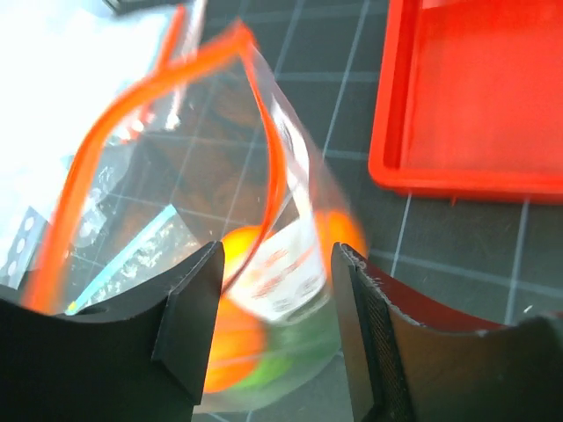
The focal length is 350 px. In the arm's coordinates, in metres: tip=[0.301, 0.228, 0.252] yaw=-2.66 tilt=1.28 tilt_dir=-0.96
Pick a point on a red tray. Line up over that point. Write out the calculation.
Red tray: pixel (468, 122)
Where the gripper would land: (370, 307)
Offset right in the image ~ 0.120 m
Offset up in the image ~ 0.183 m
Image right, in the arm's axes = (cos(yaw), sin(yaw)) = (cos(-2.66), sin(-2.66)) = (-0.886, -0.463)
Image up, in the arm's axes = (-sin(yaw), cos(yaw)) = (0.463, -0.886)
Move = offset right * image right + offset up * image up = 0.120 * (-0.886, -0.463) + 0.183 * (0.463, -0.886) = (-0.022, -0.218) m
New position = tip + move = (0.301, 0.228) + (-0.022, -0.218) = (0.279, 0.010) m
Length of the move = sqrt((-0.022)**2 + (-0.218)**2) = 0.219 m
Lined up before moving (within 0.02 m)? 0.219 >= 0.02, so no
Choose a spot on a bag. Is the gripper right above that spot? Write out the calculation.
Bag: pixel (239, 176)
Where the gripper would land: (370, 307)
Offset right in the image ~ -0.155 m
Offset up in the image ~ 0.174 m
Image right, in the arm's axes = (cos(yaw), sin(yaw)) = (cos(-2.66), sin(-2.66)) = (-0.886, -0.463)
Image up, in the arm's axes = (-sin(yaw), cos(yaw)) = (0.463, -0.886)
Move = offset right * image right + offset up * image up = -0.155 * (-0.886, -0.463) + 0.174 * (0.463, -0.886) = (0.218, -0.082) m
New position = tip + move = (0.301, 0.228) + (0.218, -0.082) = (0.519, 0.146) m
Length of the move = sqrt(0.218**2 + (-0.082)**2) = 0.233 m
Lined up (within 0.02 m)? 0.233 >= 0.02, so no
